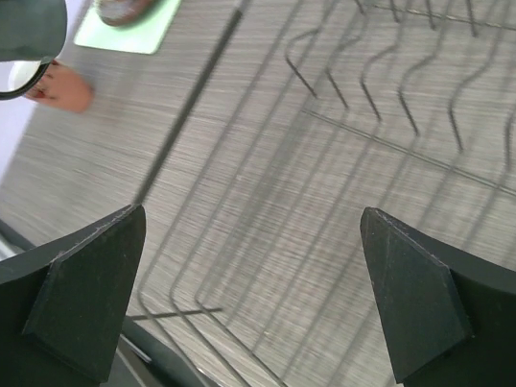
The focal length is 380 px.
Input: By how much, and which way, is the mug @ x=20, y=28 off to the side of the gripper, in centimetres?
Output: 19.1 left
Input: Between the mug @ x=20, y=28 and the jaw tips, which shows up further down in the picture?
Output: the jaw tips
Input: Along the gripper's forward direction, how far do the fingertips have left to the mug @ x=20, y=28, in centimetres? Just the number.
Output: 20.1
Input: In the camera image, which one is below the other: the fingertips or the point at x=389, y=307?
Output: the point at x=389, y=307
